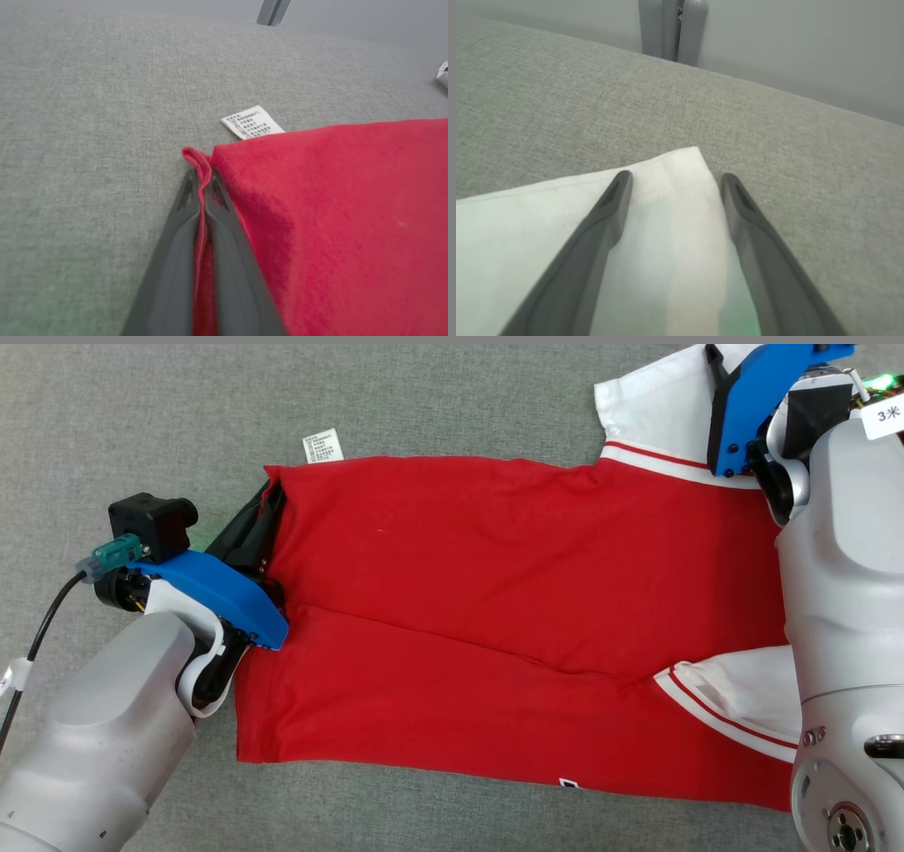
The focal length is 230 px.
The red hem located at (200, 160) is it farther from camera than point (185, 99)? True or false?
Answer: false
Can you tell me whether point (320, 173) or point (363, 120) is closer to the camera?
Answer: That's point (320, 173).
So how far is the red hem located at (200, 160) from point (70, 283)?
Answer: They're about 6 cm apart.
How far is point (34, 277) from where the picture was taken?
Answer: Looks like 7 cm.
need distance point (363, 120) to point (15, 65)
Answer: It comes to 21 cm.
